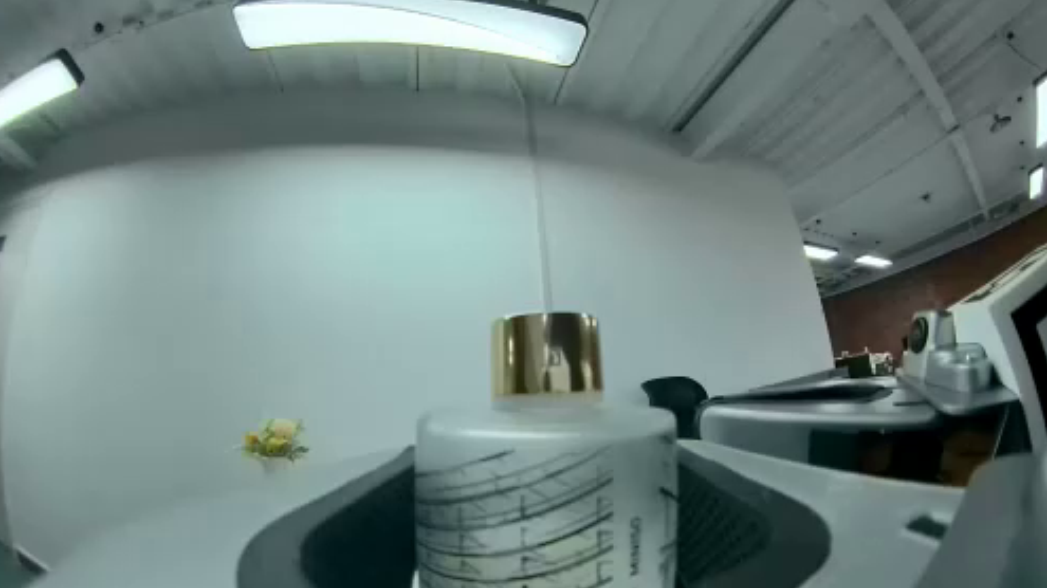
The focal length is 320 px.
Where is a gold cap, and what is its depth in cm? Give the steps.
Position in the image: (548, 352)
Edge pixels: (544, 314), (547, 394)
Size in the image = √((547 - 544)² + (394 - 314)²) = 80 px
Real size ≈ 2.1 cm
Depth = focal length × real size / size in the image = 320 × 2.1 / 80 = 8.4 cm
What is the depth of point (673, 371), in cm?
125.0
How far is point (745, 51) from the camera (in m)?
1.24
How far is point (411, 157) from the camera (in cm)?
123.8
